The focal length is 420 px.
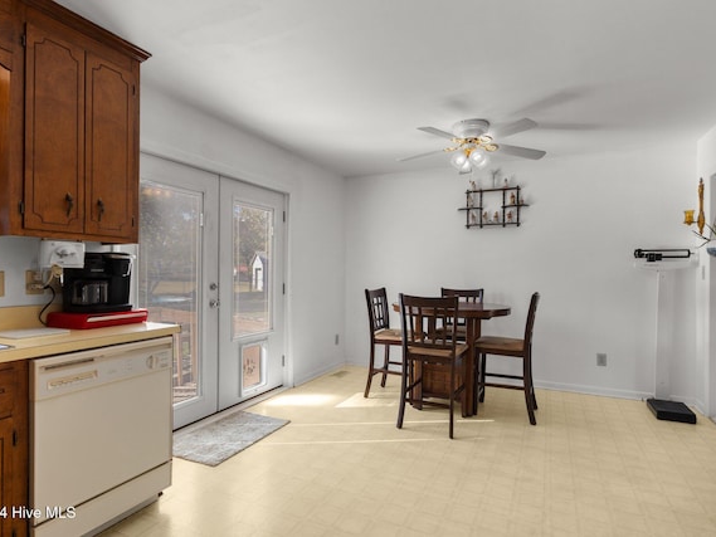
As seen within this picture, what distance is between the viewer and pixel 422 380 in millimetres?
3657

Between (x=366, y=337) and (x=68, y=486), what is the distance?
3.70 m

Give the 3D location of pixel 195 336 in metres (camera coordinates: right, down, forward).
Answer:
(-1.26, 0.53, 3.28)

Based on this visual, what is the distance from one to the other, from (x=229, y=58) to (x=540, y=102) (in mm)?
2081

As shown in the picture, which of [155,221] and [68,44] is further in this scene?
[155,221]

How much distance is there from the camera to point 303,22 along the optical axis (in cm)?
202

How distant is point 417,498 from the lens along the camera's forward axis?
2.26 metres

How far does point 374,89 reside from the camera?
2.78 meters

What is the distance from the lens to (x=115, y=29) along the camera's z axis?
7.13 ft

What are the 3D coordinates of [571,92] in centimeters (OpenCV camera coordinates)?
(142, -117, 275)

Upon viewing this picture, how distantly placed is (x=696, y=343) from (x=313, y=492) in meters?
3.67

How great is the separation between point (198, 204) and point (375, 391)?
2.38 metres

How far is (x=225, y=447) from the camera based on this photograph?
287 centimetres

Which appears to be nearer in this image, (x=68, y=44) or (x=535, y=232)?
(x=68, y=44)

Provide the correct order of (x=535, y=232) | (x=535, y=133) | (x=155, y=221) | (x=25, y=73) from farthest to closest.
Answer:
1. (x=535, y=232)
2. (x=535, y=133)
3. (x=155, y=221)
4. (x=25, y=73)

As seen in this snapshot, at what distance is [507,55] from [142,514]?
3.08m

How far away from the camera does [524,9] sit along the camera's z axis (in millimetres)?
1885

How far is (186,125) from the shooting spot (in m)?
3.09

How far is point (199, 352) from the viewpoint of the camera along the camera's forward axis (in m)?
3.30

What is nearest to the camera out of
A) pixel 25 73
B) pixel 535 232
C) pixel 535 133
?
pixel 25 73

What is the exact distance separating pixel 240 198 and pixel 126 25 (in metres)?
1.70

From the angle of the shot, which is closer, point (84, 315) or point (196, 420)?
point (84, 315)

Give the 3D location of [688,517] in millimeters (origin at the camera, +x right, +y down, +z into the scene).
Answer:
(1675, 1261, 2096)
